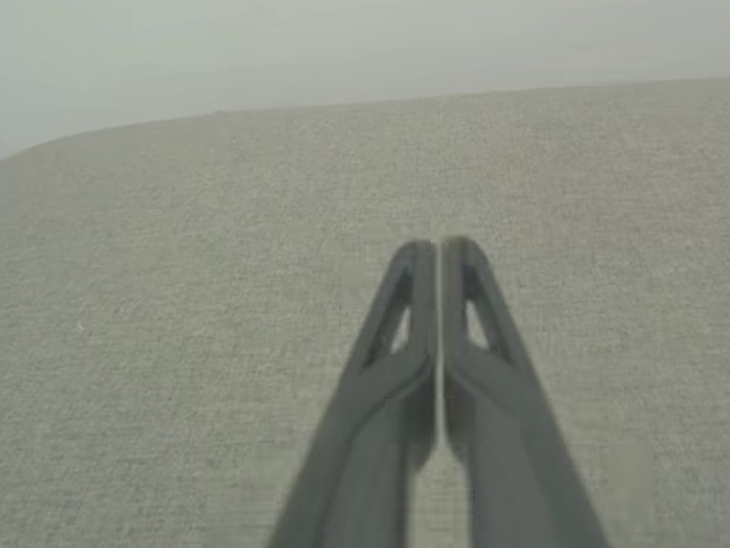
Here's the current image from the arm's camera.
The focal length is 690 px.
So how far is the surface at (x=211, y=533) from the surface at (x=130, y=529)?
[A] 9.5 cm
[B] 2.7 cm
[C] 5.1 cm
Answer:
[B]
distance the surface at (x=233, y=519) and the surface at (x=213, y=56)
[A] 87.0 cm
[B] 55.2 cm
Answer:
[B]
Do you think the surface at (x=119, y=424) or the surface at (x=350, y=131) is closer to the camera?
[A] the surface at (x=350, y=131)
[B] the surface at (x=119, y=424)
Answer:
[B]
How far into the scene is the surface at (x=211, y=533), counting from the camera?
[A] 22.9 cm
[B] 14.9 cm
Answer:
[A]
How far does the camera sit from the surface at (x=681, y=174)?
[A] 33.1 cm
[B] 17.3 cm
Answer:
[A]
